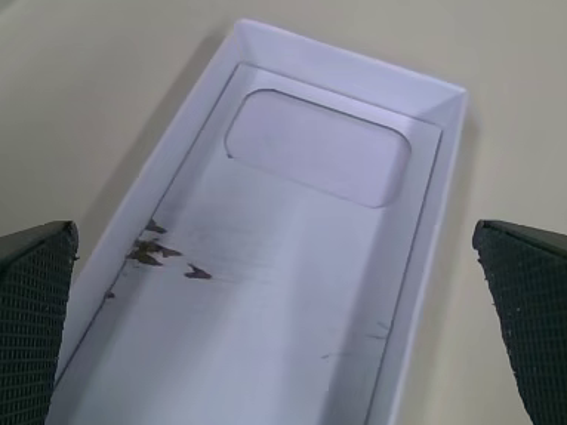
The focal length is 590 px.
[request] Has pixel (507,271) got more than 0.2 m of space between it and the camera?
[reply] No
[request] what depth is pixel (410,102) at
Measure in m. Number only.
[reply] 0.246
[request] Give the depth of pixel (526,344) relative to the camera. Measure in m. Number only.
[reply] 0.091
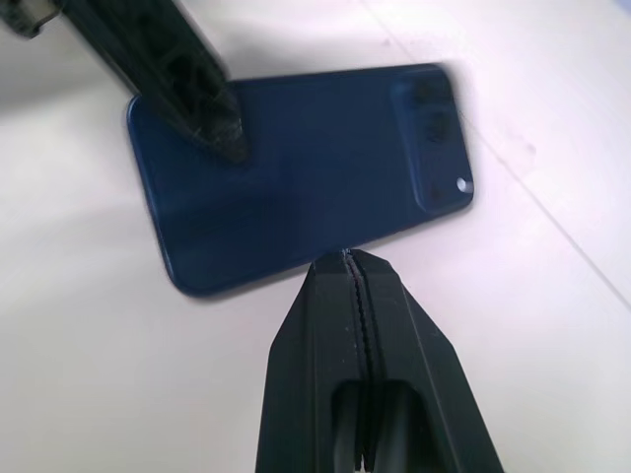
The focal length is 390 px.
[request] Has pixel (523,213) got more than 0.1 m of space between it and the camera?
[reply] Yes
[request] what depth is pixel (506,153) at
Measure in m. Number only.
[reply] 0.223
[request] Give the depth of pixel (240,272) relative to the camera. Measure in m. Number only.
[reply] 0.125
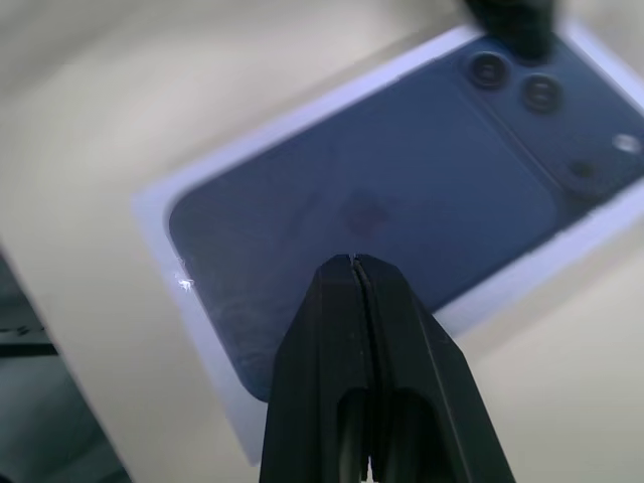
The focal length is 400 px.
[request] Has pixel (222,336) got more than 0.05 m of space between it and the camera?
[reply] Yes
[request] what depth is pixel (340,295) at
Measure in m. Number only.
[reply] 0.073
[request] Give the depth of pixel (350,282) relative to the camera. Measure in m. Number only.
[reply] 0.077
